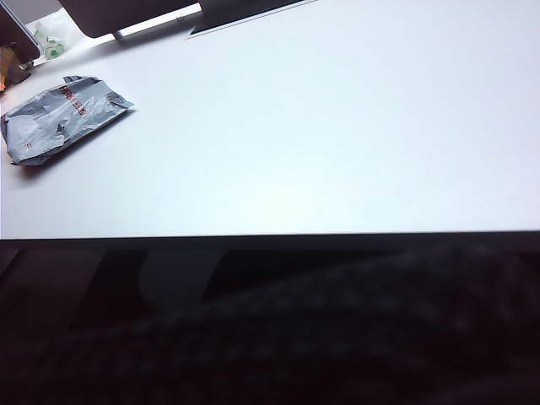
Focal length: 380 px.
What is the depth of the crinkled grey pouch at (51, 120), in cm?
69.0
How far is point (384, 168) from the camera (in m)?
0.375
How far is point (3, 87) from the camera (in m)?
1.244
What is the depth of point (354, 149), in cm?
41.0
